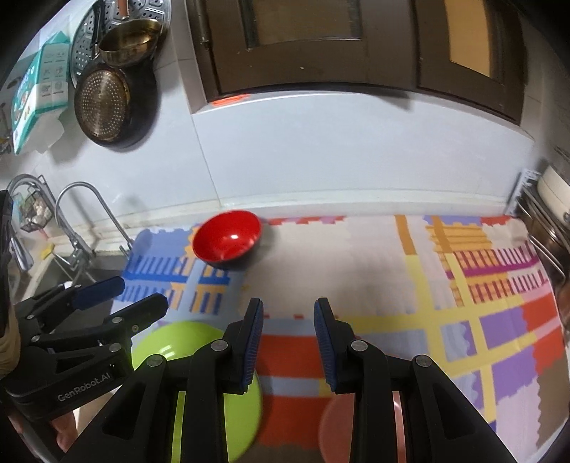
The spot at pixel x=236, y=309 is how far from the camera? Give it in mm. No need to be exact. Digits only.
316
Estimate the distance between the camera and the spot at pixel x=312, y=274. Give it in mm. No need to be exact. Digits only.
343
From this vantage point, how far off is the spot at pixel x=151, y=274? Give it in mm. No need to be exact. Digits only.
384
Tell me: the spot at pixel x=433, y=277 or the spot at pixel x=428, y=315, which is nearer the camera?
spot at pixel x=428, y=315
What's the z-distance of the spot at pixel x=186, y=112 from the camera? Give it in mm. No need to be exact. Digits only.
289
Does the spot at pixel x=180, y=337 fall at a range of less than 100 mm from the camera?
no
